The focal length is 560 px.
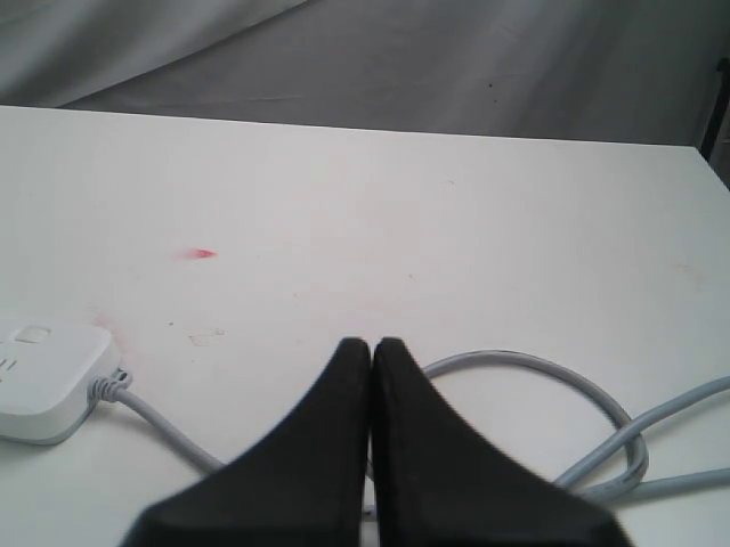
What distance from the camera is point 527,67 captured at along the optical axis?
3.700 feet

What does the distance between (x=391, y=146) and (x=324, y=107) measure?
0.609 metres

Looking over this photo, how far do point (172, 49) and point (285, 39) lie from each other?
0.240 meters

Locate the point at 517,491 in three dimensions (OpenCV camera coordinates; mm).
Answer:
(17, 26, 62)

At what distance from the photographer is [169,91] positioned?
1229mm

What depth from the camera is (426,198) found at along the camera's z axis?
543mm

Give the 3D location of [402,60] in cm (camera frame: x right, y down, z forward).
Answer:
(7.8, -38.5, 114.4)

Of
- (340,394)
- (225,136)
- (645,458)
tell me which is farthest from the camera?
(225,136)

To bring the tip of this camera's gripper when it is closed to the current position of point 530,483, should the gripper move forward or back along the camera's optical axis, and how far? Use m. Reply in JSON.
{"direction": "back", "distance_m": 0.056}

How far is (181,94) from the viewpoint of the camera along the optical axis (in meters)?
1.228

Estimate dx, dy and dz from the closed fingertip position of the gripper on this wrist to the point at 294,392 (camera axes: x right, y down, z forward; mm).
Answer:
(-44, 53, 224)

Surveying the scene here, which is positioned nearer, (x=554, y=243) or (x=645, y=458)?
(x=645, y=458)

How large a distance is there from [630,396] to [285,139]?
45.6 centimetres

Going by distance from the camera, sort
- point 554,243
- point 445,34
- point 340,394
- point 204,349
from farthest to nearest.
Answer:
point 445,34 → point 554,243 → point 204,349 → point 340,394

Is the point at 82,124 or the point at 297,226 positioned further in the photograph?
the point at 82,124

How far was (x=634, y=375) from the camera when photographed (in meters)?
0.360

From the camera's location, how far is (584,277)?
0.444 m

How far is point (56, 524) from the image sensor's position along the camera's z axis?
27.3cm

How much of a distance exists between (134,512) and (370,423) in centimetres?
23.0

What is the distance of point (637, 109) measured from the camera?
1.147 m

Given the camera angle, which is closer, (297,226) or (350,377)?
(350,377)

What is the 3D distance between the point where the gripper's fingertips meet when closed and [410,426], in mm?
41

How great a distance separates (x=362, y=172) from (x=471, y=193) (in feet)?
0.382

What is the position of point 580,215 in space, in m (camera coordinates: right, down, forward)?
(0.199, -0.032, 0.521)

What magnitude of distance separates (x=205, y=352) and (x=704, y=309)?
0.355m

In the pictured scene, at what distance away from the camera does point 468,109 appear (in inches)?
46.61

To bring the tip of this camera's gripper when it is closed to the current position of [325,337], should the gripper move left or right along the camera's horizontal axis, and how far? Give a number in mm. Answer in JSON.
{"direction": "left", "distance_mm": 28}
